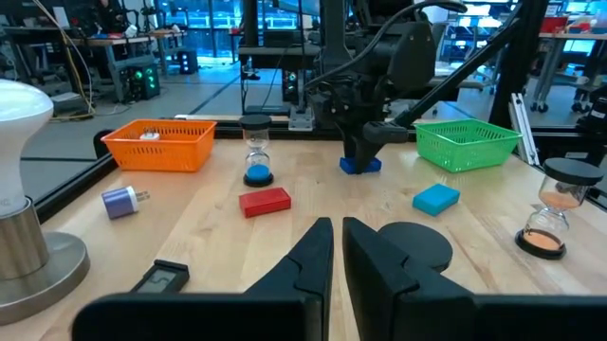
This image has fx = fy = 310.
Out of the spot at pixel (163, 40) and the spot at pixel (18, 301), closest to the camera is the spot at pixel (18, 301).
Out of the spot at pixel (307, 62) and the spot at pixel (412, 13), closest to the camera is the spot at pixel (412, 13).
Out of the spot at pixel (531, 203) and the spot at pixel (183, 272), closest to the camera is the spot at pixel (183, 272).
The spot at pixel (500, 278) appears at a camera distance of 0.299 m.
The segment joining the spot at pixel (500, 278) and the spot at pixel (531, 203) has a length of 0.193 m.
distance from the spot at pixel (18, 301) to the spot at pixel (163, 40) is roughly 4.693 m
The straight-line distance between the spot at pixel (307, 62) and the spot at pixel (412, 13) is 0.602 m.
